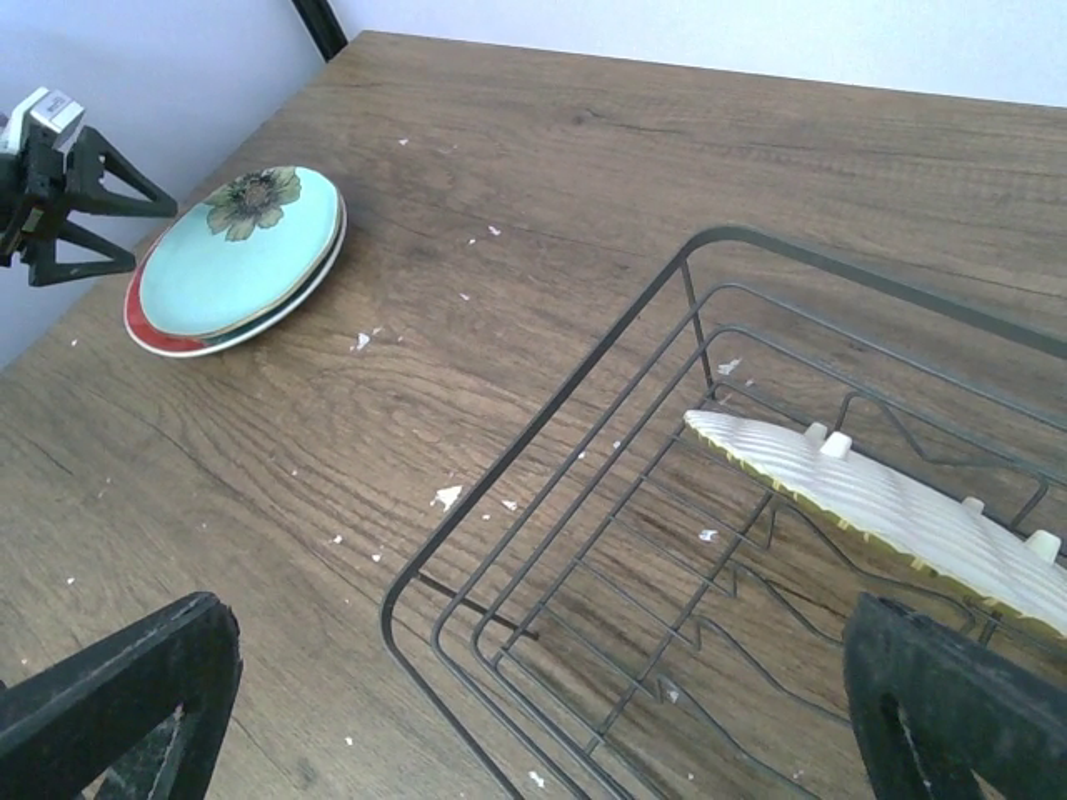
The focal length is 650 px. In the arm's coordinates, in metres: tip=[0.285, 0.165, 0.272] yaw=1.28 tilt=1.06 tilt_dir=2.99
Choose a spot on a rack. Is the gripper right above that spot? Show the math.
Rack: at (639, 624)
Going straight down, the gripper lands at: (677, 781)
Error right in the picture ≈ -0.012 m
Error up in the picture ≈ 0.073 m
Picture right, in the arm's axes = (cos(yaw), sin(yaw)) = (cos(1.28), sin(1.28)) = (0.287, 0.958)
Picture up, in the arm's axes = (-sin(yaw), cos(yaw)) = (-0.958, 0.287)
Move = error right × picture right + error up × picture up = -0.012 × (0.287, 0.958) + 0.073 × (-0.958, 0.287) = (-0.073, 0.009) m
New position = tip + move = (0.285, 0.165) + (-0.073, 0.009) = (0.212, 0.174) m
Distance to move = √((-0.073)² + 0.009²) = 0.074 m
Lined up (within 0.02 m)? 0.074 ≥ 0.02, so no
